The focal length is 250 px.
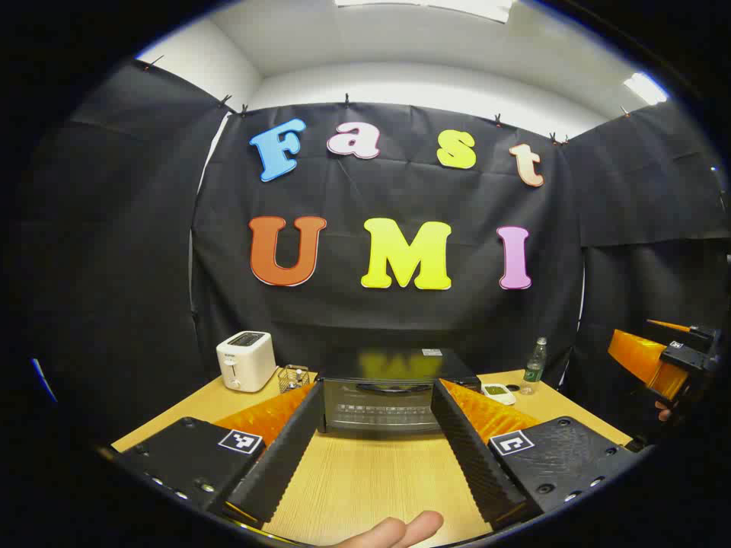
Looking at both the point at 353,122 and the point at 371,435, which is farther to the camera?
the point at 353,122

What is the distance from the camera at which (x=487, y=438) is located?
6.4 cm

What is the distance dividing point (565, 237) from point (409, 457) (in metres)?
1.061

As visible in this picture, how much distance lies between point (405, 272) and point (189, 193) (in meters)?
0.925

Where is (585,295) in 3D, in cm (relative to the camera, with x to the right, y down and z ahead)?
(92.6, 9.7, 71.2)

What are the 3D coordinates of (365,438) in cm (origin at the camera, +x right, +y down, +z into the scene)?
(-0.9, 39.1, 40.2)

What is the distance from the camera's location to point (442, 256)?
0.817m

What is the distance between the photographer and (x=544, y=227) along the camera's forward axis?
79.1cm

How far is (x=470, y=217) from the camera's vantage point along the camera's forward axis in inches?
32.43

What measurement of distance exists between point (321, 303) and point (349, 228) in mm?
309

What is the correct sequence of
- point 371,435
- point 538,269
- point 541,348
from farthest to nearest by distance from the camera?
1. point 538,269
2. point 541,348
3. point 371,435

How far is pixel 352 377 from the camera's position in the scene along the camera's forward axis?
1.306 feet

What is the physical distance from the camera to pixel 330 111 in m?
0.870

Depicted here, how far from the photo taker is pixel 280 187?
0.855m

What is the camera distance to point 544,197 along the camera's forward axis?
31.04 inches

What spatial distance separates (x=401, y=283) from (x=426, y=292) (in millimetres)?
92

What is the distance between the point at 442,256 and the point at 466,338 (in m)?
0.347

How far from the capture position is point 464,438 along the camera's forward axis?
0.074 m

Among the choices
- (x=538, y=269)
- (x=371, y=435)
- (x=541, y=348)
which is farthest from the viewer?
(x=538, y=269)

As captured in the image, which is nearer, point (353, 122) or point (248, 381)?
point (248, 381)

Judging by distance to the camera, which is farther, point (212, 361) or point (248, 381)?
point (212, 361)

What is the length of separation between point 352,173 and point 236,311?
2.392 feet

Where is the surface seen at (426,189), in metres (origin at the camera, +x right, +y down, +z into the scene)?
(0.221, -0.362, 0.837)
